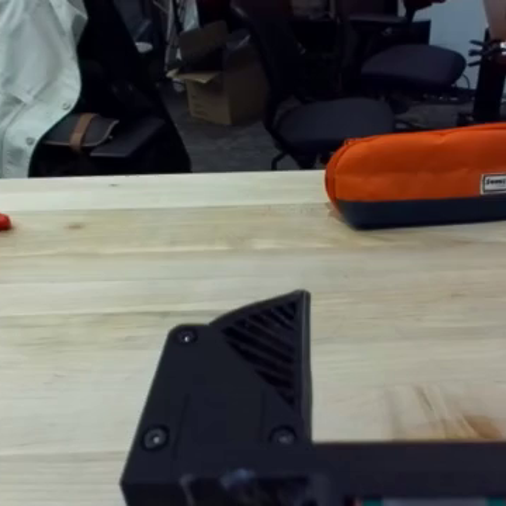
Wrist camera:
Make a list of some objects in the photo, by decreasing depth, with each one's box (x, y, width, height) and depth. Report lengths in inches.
1. cardboard box: [167, 21, 101, 104]; 101.8 in
2. black office chair: [336, 0, 131, 96]; 84.9 in
3. black office chair: [232, 0, 163, 170]; 63.9 in

